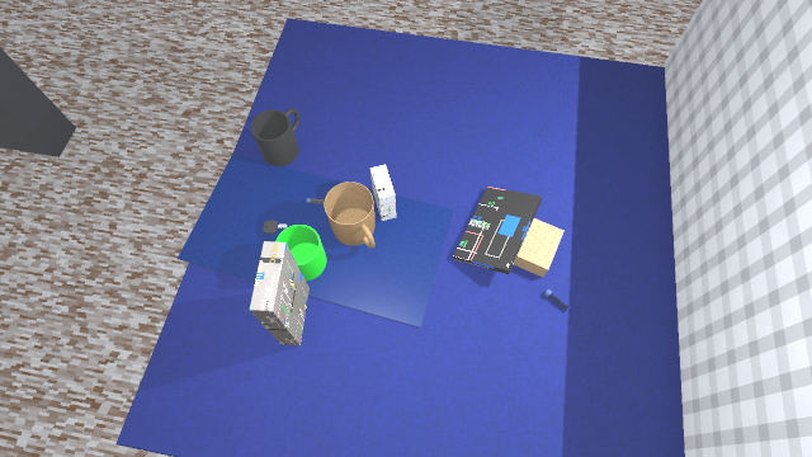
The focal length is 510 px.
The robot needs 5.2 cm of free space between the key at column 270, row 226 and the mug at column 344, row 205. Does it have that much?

Yes.

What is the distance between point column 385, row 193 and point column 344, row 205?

10.7 cm.

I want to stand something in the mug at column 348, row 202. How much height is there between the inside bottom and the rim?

9.2 cm.

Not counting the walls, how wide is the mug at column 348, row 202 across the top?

8.5 cm.

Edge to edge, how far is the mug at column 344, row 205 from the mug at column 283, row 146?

15.9 cm.

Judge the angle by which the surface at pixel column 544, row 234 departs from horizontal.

0°.

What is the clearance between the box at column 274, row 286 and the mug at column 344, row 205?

10.3 cm.

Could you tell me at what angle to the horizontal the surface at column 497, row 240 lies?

22°.

